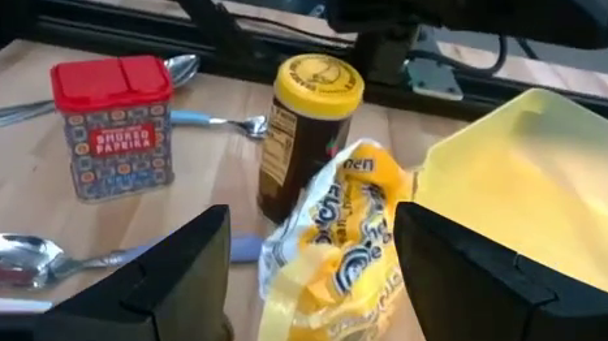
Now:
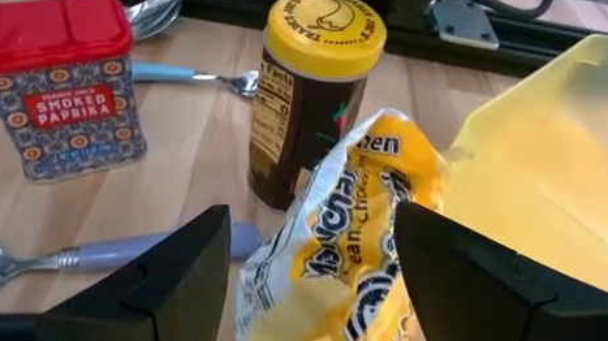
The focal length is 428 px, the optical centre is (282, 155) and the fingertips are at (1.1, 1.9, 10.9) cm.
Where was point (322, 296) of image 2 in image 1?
[320, 257]
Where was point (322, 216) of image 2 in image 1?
[319, 212]
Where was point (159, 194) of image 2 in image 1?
[184, 213]
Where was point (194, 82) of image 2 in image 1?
[210, 125]
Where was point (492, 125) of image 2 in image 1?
[450, 155]
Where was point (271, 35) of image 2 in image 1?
[279, 86]
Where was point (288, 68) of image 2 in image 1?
[292, 110]
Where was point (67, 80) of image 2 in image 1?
[123, 118]
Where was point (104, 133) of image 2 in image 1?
[144, 162]
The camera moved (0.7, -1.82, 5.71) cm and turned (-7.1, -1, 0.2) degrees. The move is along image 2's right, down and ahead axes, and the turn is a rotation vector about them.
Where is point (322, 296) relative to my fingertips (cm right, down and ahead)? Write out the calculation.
In image 1: (320, 257)
Lens distortion: small
Corrected for the turn = (320, 257) rotated by (7.1, 1, -0.2) degrees = (327, 202)
Disparity in y = 202 - 296 = -94 px
Pixels from centre = 202 - 155 = 47 px
Depth = (focal length * move down - pixels from centre * move ahead) / disparity = (428 * (-1.82) - 47 * 5.71) / (-94) = (-778.96 - 268.37) / (-94) = -1047.33 / (-94) = 11.1 cm
Right of the camera = (x - centre x) * depth / focal length = (322 - 282) * 11.1 / 428 = 1.0 cm
Down from the camera = (y - centre y) * depth / focal length = (296 - 155) * 11.1 / 428 = 3.7 cm
From the fingertips = (right, down, depth) - fingertips = (1.0, 3.7, 11.1) - (1.1, 1.9, 10.9) = (-0.1, 1.8, 0.2) cm
Between the fingers? no
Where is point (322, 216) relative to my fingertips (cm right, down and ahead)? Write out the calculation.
In image 1: (319, 212)
Lens distortion: small
Corrected for the turn = (319, 212) rotated by (7.1, 1, -0.2) degrees = (326, 159)
Disparity in y = 159 - 216 = -57 px
Pixels from centre = 159 - 155 = 4 px
Depth = (focal length * move down - pixels from centre * move ahead) / disparity = (428 * (-1.82) - 4 * 5.71) / (-57) = (-778.96 - 22.84) / (-57) = -801.8 / (-57) = 14.1 cm
Right of the camera = (x - centre x) * depth / focal length = (322 - 282) * 14.1 / 428 = 1.3 cm
Down from the camera = (y - centre y) * depth / focal length = (216 - 155) * 14.1 / 428 = 2.0 cm
From the fingertips = (right, down, depth) - fingertips = (1.3, 2.0, 14.1) - (1.1, 1.9, 10.9) = (0.2, 0.1, 3.2) cm
Between the fingers? no
